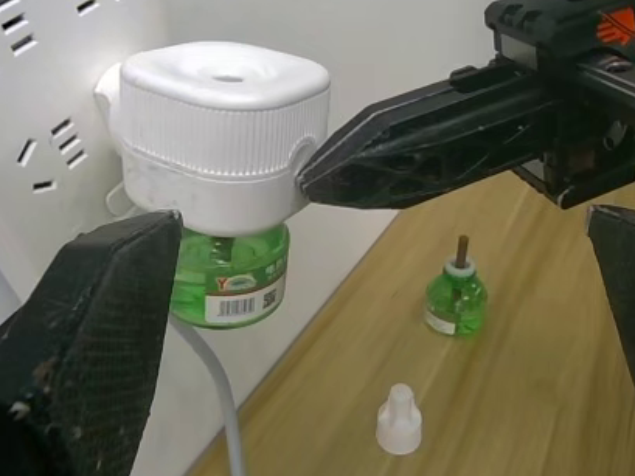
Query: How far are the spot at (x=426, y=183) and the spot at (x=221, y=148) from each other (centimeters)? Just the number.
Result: 5.6
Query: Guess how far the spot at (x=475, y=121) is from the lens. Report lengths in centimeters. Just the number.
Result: 16.1
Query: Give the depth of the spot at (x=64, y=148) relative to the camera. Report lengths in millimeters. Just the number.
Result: 192
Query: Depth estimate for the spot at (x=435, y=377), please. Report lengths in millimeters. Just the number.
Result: 414
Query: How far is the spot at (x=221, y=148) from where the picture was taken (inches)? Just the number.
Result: 6.2
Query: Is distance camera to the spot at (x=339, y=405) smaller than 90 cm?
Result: yes
